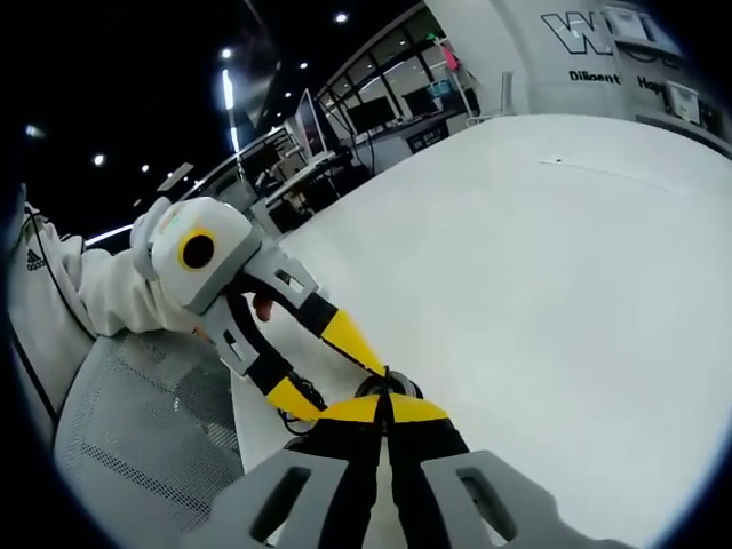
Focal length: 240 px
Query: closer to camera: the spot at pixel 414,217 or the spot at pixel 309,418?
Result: the spot at pixel 309,418
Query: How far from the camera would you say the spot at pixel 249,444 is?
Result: 16.2 cm
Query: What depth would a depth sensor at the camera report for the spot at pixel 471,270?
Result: 21.0 cm
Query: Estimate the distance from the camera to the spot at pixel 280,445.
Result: 15.3 cm
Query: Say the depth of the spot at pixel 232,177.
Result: 456.8 cm
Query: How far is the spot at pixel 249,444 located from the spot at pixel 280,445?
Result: 4.2 cm
